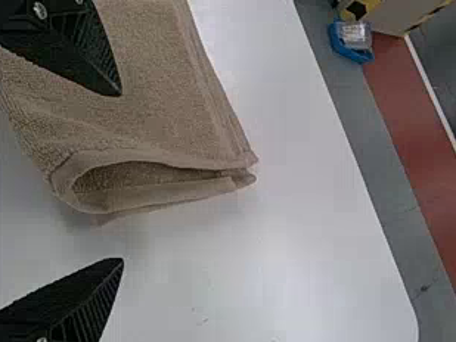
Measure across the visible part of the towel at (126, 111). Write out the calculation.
Actual size ~ 18.4 cm
Opposite edges: (27, 153), (214, 75)
Size in the image = sqrt((214 - 27)**2 + (153 - 75)**2) = 203 px
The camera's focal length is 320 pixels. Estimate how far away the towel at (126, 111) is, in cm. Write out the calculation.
Depth = focal length * actual size / size in the image = 320 * 18.4 / 203 = 29.0 cm
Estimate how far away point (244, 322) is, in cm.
28.1
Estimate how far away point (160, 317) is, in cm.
24.6
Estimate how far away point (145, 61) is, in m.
0.31
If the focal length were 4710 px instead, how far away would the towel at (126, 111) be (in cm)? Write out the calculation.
Depth = focal length * actual size / size in the image = 4710 * 18.4 / 203 = 426.9 cm
